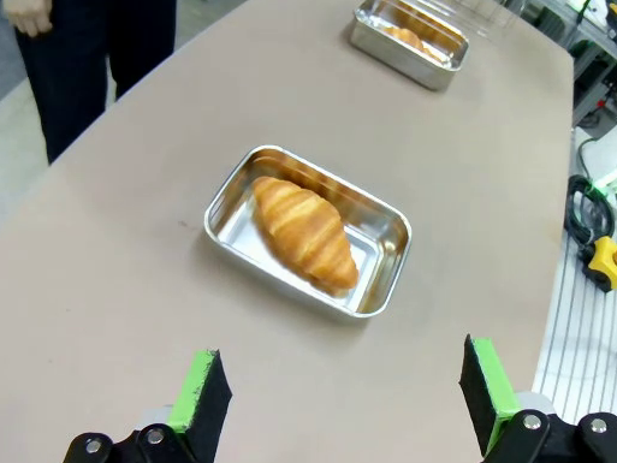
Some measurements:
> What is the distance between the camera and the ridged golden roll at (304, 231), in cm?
I'd estimate 41.7 centimetres.
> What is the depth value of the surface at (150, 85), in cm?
It's 50.8 centimetres away.
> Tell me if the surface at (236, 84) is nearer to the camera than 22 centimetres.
no
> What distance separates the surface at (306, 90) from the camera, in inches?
Approximately 22.2 inches.
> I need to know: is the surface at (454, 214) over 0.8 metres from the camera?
no
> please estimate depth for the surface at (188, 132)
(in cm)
It's 48.7 centimetres away.
